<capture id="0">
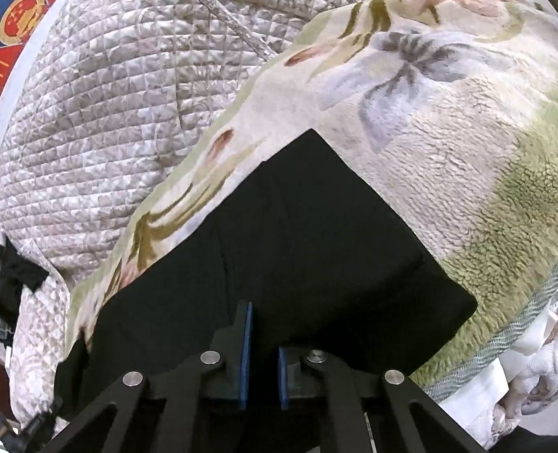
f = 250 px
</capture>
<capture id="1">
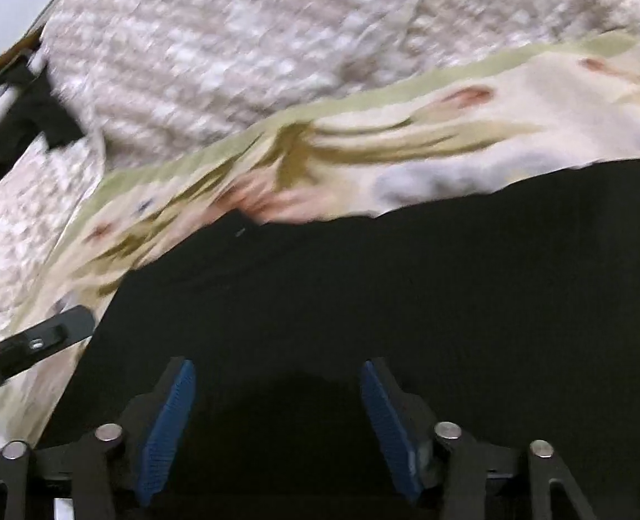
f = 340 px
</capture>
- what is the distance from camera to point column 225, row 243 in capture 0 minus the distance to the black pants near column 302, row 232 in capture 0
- The camera's distance to point column 225, row 243 in capture 0 is greater than its distance to the black pants near column 302, row 232 in capture 0 by 42 mm.
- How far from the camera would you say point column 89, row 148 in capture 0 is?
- The estimated depth of point column 89, row 148 in capture 0 from the camera is 417 mm.
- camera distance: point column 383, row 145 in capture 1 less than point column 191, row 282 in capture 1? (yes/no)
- No
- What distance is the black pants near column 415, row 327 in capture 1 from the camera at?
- The black pants near column 415, row 327 in capture 1 is at a depth of 145 mm.
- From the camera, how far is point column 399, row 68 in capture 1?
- The distance from the camera to point column 399, row 68 in capture 1 comes out to 412 mm.
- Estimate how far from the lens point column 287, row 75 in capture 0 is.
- From where the picture was taken, point column 287, row 75 in capture 0 is about 296 mm away.
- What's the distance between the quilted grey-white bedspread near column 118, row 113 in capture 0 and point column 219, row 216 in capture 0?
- The distance of the quilted grey-white bedspread near column 118, row 113 in capture 0 from point column 219, row 216 in capture 0 is about 392 mm.
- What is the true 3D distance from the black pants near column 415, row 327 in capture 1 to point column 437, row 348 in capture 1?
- The straight-line distance between the black pants near column 415, row 327 in capture 1 and point column 437, row 348 in capture 1 is 15 mm.
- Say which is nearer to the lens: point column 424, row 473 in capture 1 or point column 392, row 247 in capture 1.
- Out of point column 424, row 473 in capture 1 and point column 392, row 247 in capture 1, closest to the camera is point column 424, row 473 in capture 1.
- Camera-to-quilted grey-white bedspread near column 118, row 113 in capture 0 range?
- The range from the camera to the quilted grey-white bedspread near column 118, row 113 in capture 0 is 388 mm.
